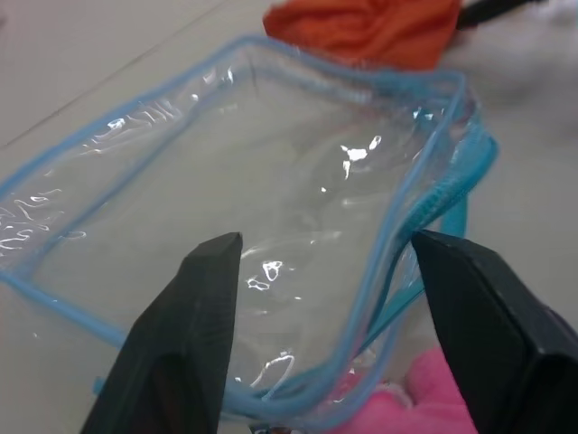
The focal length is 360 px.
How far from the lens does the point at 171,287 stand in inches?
2.81

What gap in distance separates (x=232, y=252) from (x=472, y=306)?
5.4cm

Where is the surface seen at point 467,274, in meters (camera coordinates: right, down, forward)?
(0.036, 0.011, 0.072)

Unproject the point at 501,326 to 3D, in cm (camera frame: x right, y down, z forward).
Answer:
(3.7, 1.9, 6.2)

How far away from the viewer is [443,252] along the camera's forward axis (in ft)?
0.27

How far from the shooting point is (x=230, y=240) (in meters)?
0.09

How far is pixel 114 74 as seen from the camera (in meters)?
0.29

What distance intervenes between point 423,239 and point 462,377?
0.114ft

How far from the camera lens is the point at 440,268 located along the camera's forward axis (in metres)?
0.08

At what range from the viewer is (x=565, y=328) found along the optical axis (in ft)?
0.19

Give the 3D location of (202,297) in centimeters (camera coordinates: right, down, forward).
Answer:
(-1.6, 1.5, 6.7)

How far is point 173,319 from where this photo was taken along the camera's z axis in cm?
6.3

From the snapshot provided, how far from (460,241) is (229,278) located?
5.4 cm

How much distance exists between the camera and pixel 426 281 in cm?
9.2

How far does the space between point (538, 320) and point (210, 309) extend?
58mm

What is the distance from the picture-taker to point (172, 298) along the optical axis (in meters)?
0.07
